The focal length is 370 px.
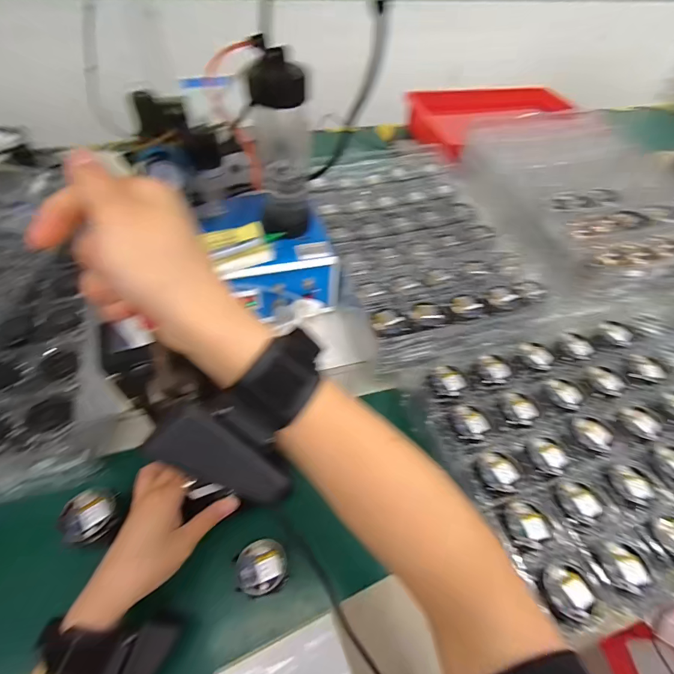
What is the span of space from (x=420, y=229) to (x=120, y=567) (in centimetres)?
57.3

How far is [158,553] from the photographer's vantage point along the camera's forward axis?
1.055 ft

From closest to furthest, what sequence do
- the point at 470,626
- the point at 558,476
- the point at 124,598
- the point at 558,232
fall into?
the point at 470,626
the point at 124,598
the point at 558,476
the point at 558,232

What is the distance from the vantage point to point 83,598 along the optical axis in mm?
290

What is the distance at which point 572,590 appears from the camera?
33.7cm

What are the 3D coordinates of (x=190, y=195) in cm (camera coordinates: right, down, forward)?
(-17.6, -16.9, 44.9)

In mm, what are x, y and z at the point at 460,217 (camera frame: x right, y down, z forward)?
(214, -207, 651)

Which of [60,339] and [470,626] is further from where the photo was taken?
[60,339]

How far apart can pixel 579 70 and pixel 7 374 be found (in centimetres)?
208.5

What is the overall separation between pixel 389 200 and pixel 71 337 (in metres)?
0.530

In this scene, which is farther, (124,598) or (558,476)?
(558,476)

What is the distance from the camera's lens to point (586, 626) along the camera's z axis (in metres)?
0.322

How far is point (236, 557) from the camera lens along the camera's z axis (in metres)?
0.368

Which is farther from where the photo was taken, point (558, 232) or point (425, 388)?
point (558, 232)

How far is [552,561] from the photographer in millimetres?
351

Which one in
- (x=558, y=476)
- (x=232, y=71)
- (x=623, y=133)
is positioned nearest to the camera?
(x=232, y=71)

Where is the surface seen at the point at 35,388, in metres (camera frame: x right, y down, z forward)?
(-0.338, 0.058, 0.419)

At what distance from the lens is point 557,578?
0.343 m

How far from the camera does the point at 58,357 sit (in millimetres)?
436

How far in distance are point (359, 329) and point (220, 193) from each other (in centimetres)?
26.3

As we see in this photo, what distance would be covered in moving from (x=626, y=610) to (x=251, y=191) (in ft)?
1.933

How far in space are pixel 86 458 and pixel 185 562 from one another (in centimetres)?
16.1

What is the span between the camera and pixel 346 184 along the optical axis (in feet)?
2.242
